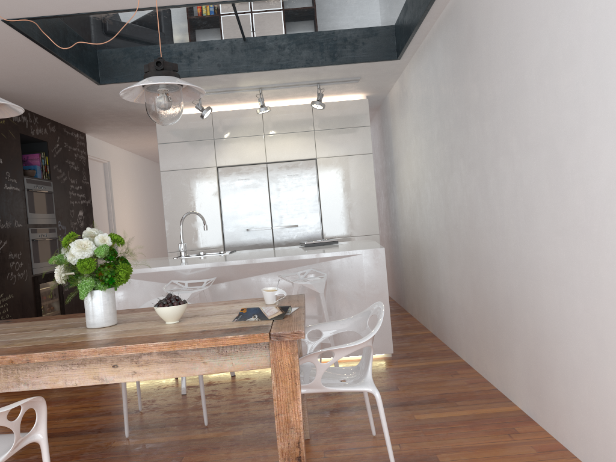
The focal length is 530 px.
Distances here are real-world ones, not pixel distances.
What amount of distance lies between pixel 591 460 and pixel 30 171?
5.37m

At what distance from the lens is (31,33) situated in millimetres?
3556

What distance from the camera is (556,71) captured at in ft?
7.25

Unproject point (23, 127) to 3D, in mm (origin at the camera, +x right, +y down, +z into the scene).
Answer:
(-2851, -1039, 5339)

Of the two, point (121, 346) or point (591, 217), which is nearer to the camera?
point (121, 346)

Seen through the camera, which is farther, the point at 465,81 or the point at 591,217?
the point at 465,81

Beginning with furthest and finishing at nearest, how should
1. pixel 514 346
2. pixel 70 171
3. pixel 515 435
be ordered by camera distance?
pixel 70 171, pixel 514 346, pixel 515 435

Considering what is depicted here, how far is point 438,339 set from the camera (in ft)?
15.3

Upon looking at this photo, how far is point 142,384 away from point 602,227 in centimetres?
335

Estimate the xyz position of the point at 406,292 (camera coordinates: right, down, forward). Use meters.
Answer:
(1.12, 0.69, 6.03)

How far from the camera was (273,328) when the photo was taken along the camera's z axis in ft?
6.53

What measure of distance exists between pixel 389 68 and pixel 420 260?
6.10 feet

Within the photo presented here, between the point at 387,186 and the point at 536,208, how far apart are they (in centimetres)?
430

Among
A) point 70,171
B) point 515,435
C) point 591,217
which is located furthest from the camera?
point 70,171

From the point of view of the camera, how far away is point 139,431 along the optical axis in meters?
3.07

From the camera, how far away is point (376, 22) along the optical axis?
4.67 m

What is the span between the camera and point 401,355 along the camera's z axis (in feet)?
13.9

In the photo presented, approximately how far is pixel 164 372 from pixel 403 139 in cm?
408

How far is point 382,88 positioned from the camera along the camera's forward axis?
583 cm

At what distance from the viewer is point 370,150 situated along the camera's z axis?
600cm

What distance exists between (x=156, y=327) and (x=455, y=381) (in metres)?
2.12

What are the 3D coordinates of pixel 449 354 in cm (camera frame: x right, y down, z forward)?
(109, 96, 414)

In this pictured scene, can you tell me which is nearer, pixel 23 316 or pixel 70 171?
pixel 23 316
